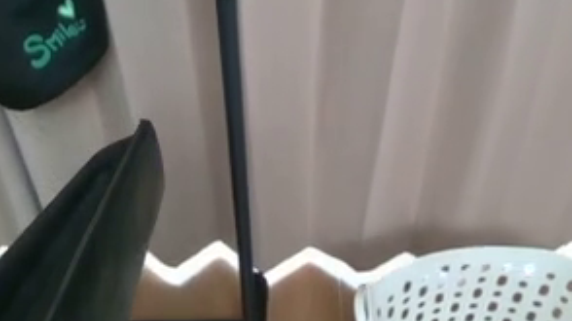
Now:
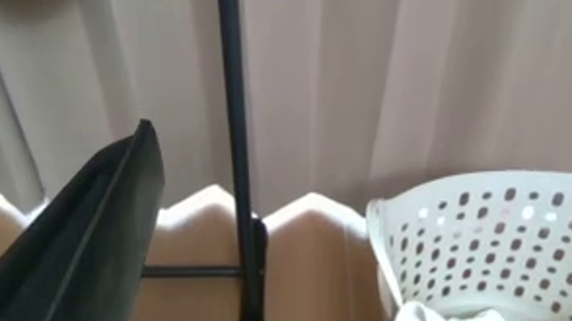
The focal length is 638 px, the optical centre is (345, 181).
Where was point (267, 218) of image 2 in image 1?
[268, 273]
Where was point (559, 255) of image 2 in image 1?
[531, 317]
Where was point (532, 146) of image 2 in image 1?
[510, 208]
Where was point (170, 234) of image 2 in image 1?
[179, 290]
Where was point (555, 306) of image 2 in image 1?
out of view
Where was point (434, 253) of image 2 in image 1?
[419, 316]
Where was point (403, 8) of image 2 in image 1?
[391, 96]
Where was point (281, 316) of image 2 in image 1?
out of view
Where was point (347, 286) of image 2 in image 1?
out of view
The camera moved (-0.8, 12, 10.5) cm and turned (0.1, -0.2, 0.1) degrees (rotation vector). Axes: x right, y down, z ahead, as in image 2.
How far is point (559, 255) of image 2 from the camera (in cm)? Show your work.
Match in image 1: (531, 317)
Lens distortion: small
With the camera's turn undone = (531, 317) rotated by (-0.1, 0.2, -0.1) degrees = (534, 318)
Parallax in y = 318 - 255 = 63 px
Pixels from centre = 318 - 181 = 137 px
Depth = (focal length · move down - pixels from centre · move ahead) / parallax = (638 · 12 - 137 · 10.5) / 63 = (7656 - 1438.5) / 63 = 6217.5 / 63 = 98.7 cm
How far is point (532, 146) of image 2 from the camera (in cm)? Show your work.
Match in image 1: (510, 208)
Lens distortion: small
With the camera's turn undone = (510, 208) rotated by (-0.1, 0.2, -0.1) degrees = (512, 209)
Parallax in y = 209 - 146 = 63 px
Pixels from centre = 209 - 181 = 28 px
Depth = (focal length · move down - pixels from centre · move ahead) / parallax = (638 · 12 - 28 · 10.5) / 63 = (7656 - 294) / 63 = 7362 / 63 = 116.9 cm
